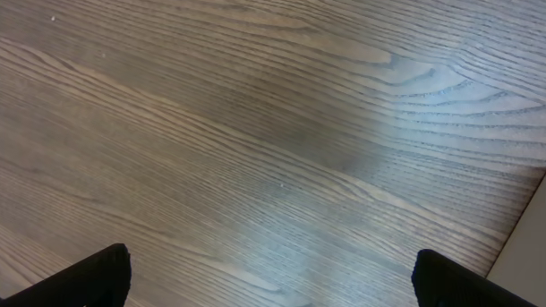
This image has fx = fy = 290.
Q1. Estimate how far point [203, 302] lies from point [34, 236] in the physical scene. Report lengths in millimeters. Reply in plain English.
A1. Around 286 mm.

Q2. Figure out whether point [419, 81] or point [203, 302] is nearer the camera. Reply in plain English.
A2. The nearer one is point [419, 81].

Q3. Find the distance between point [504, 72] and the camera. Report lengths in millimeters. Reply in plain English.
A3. Close to 247 mm.

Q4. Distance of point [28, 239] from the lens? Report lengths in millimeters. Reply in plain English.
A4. It's 442 mm away.

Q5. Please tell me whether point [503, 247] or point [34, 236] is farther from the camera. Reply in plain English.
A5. I'd go with point [34, 236].

